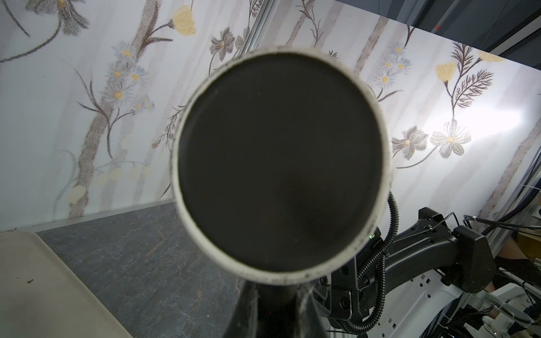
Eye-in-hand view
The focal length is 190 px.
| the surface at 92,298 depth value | 13.6 inches |
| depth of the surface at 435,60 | 24.8 inches |
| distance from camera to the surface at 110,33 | 16.4 inches |
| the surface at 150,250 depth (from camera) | 20.1 inches |
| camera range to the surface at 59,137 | 16.5 inches |
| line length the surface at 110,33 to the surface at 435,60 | 36.5 inches |
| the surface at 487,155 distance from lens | 23.5 inches |
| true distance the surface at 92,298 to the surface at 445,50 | 43.5 inches |
